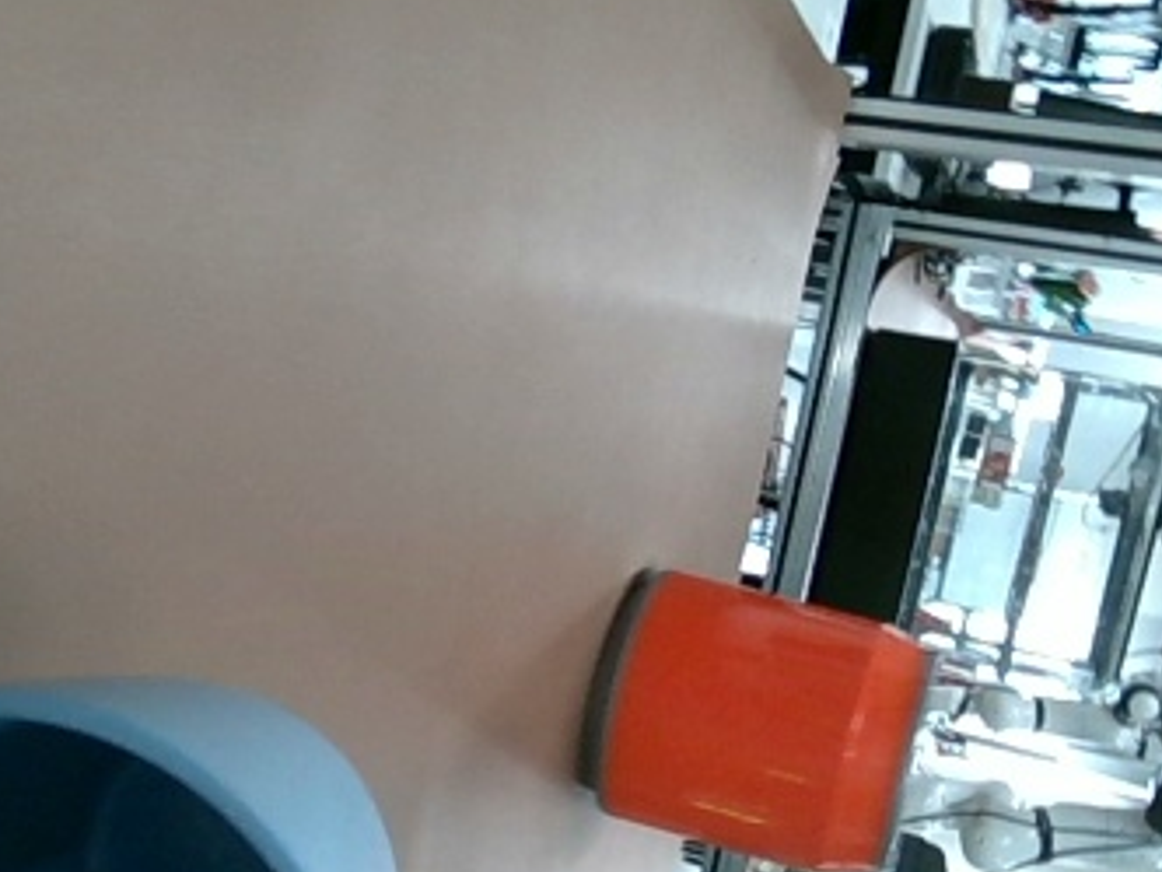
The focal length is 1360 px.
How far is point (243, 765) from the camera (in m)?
0.146
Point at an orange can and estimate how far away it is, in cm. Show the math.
Position in the image: (754, 719)
Endpoints: (593, 683), (905, 761)
Apparent size = √((905 - 593)² + (761 - 683)²) = 322 px
Actual size ≈ 19.9 cm
Depth = focal length × actual size / apparent size = 1360 × 19.9 / 322 = 84.0 cm
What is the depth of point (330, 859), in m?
0.145
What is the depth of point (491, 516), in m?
0.647
